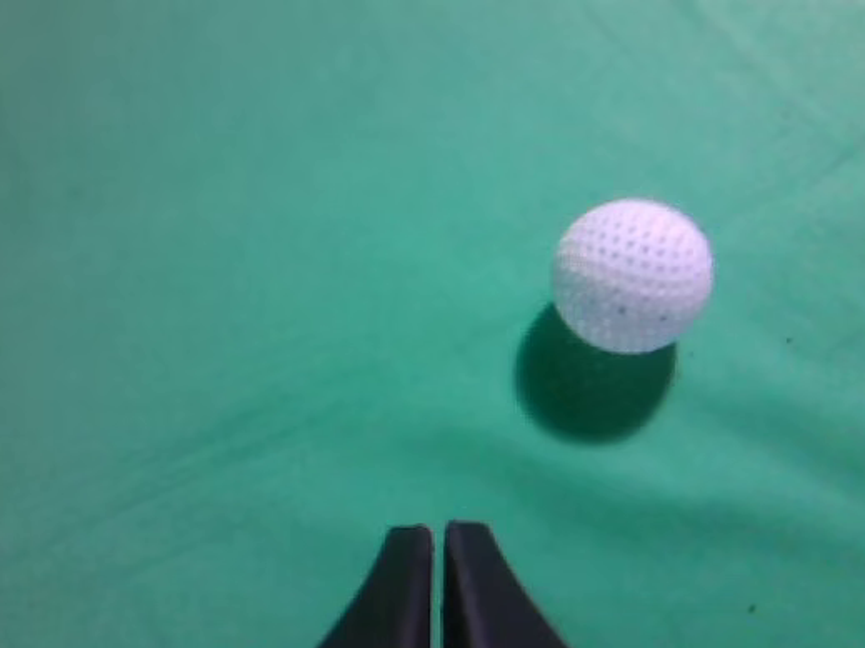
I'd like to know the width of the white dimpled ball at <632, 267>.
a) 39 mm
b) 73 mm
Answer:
a) 39 mm
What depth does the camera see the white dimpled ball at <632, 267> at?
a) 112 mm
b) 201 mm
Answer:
b) 201 mm
